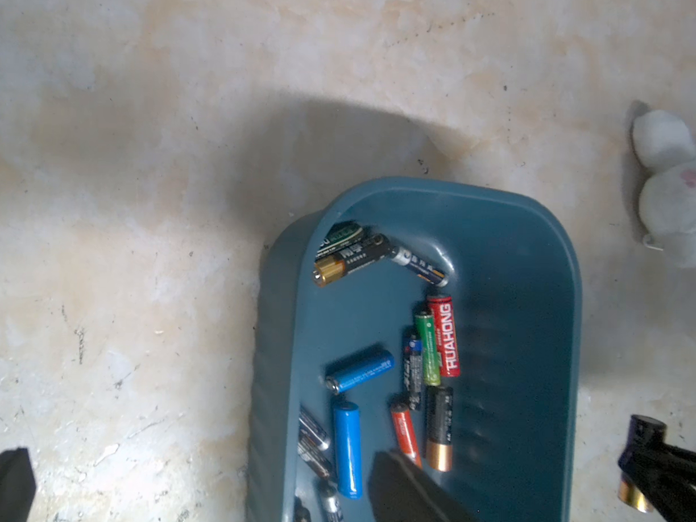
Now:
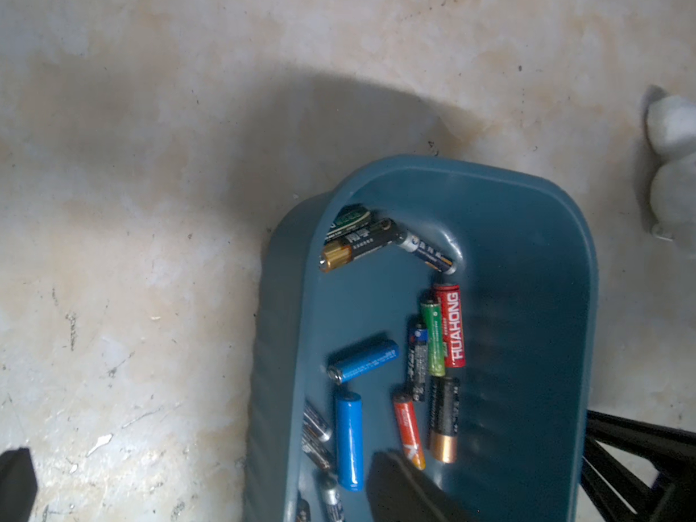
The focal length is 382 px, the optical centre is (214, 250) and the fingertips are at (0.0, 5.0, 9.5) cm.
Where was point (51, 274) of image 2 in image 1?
[60, 291]
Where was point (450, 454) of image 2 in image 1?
[445, 462]
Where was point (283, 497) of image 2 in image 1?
[281, 501]
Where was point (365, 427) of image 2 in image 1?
[363, 436]
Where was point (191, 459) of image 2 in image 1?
[194, 468]
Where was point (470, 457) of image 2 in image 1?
[467, 465]
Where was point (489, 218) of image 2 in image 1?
[477, 232]
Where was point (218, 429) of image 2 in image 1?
[220, 439]
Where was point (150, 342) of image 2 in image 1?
[155, 355]
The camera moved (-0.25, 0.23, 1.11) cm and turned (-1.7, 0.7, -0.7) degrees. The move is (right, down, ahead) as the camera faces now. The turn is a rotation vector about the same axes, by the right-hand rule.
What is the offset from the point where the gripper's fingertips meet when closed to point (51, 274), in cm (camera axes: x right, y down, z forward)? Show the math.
Same point in image 1: (60, 291)
Lens distortion: small
With the camera's turn undone = (60, 291) rotated by (1.7, -0.7, 0.7) degrees = (55, 278)
Shift in x = 55 - 51 = 4 px, too small to triangulate
Depth by eye ≈ 17.8 cm
Right of the camera = (x - centre x) * depth / focal length = (51 - 214) * 17.8 / 382 = -7.6 cm
Down from the camera = (y - centre y) * depth / focal length = (274 - 250) * 17.8 / 382 = 1.1 cm
From the fingertips = (right, down, depth) - fingertips = (-7.6, 1.1, 17.8) - (0.0, 5.0, 9.5) = (-7.6, -3.9, 8.3) cm
Would the fingertips close on that exact spot? no
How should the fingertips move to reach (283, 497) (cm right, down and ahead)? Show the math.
Same point in image 1: (281, 501)
Lens distortion: small
With the camera's turn undone = (281, 501) rotated by (1.7, -0.7, 0.7) degrees = (272, 485)
Shift in y = 485 - 497 = -12 px
Pixels from centre = 485 - 250 = 235 px
Depth = (focal length * move down - pixels from centre * move ahead) / shift = (382 * 0.23 - 235 * 1.11) / (-12) = (87.86 - 260.85) / (-12) = -172.99 / (-12) = 14.4 cm
Right of the camera ≈ 2.6 cm
Down from the camera ≈ 8.7 cm
From the fingertips = (right, down, depth) - fingertips = (2.6, 8.7, 14.4) - (0.0, 5.0, 9.5) = (2.6, 3.7, 4.9) cm
Would the fingertips close on that exact spot? no
